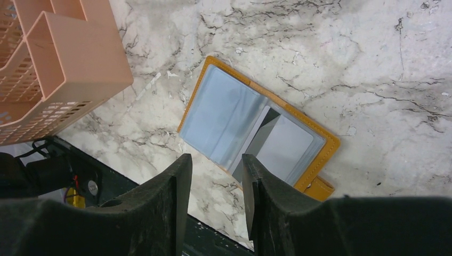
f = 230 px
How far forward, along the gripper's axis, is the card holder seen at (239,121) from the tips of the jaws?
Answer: 7.5 centimeters
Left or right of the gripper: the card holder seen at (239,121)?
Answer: right
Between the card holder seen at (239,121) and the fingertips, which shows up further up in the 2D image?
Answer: the card holder seen at (239,121)
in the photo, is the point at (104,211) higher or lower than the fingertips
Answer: lower
